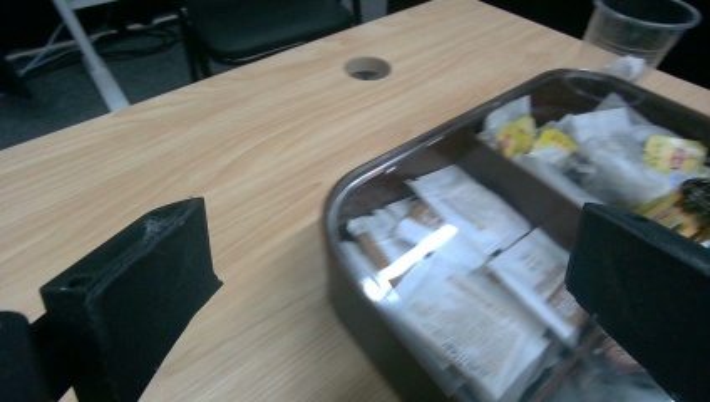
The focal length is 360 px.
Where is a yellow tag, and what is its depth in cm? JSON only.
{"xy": [672, 154], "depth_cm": 23.9}
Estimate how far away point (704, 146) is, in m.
0.235
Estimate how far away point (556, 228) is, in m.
0.208
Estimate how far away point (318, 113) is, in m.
0.332
